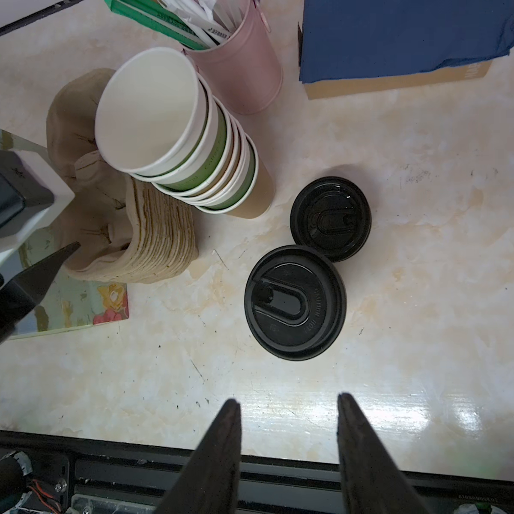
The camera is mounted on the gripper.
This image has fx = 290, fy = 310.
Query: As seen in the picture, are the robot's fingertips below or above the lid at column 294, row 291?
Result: below
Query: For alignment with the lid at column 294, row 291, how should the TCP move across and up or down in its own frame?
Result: 0.001 m right, 0.046 m down
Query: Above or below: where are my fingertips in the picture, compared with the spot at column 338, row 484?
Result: above
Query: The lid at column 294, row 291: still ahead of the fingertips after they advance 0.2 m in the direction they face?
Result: no
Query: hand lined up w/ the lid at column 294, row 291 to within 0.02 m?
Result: no
